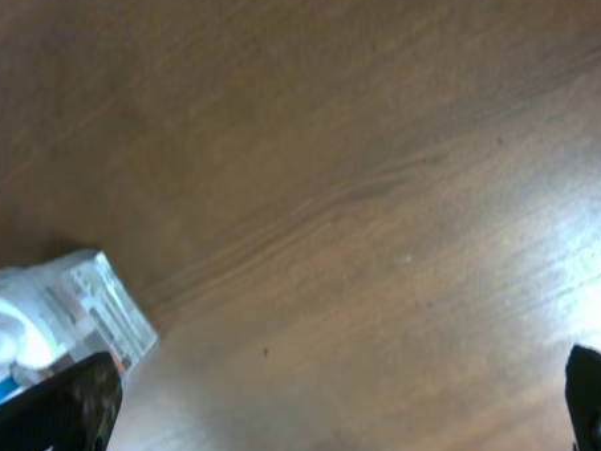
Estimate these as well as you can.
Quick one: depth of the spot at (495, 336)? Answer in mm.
Around 365 millimeters.
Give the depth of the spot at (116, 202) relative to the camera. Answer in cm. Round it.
Around 38 centimeters.
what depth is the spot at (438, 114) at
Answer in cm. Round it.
Around 33 centimeters.
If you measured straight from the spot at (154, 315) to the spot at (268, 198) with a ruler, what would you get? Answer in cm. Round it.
Around 16 centimeters.
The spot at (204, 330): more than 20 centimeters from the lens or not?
Yes.
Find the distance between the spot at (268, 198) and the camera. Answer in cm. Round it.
Around 36 centimeters.
